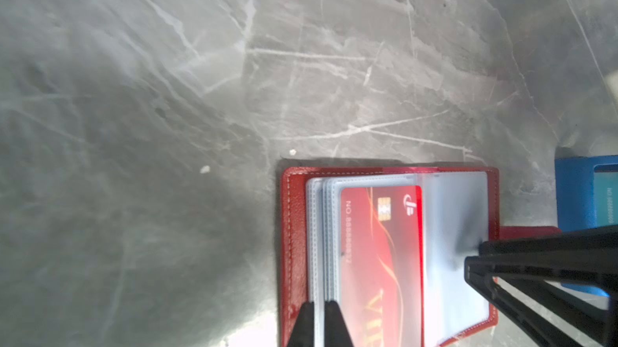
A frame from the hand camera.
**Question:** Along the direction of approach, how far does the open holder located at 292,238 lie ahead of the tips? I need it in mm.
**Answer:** 34 millimeters

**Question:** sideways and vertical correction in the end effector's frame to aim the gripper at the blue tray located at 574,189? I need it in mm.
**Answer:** 209 millimeters to the right / 26 millimeters down

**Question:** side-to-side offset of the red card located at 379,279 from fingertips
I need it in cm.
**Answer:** 3 centimeters to the right

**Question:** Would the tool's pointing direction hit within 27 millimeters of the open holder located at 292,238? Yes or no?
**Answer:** yes

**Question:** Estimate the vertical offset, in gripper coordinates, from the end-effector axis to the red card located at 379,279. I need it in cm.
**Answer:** 2 centimeters down

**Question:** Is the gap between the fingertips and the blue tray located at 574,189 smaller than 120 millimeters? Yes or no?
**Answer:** no

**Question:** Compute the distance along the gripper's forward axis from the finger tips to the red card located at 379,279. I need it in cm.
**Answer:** 3 centimeters

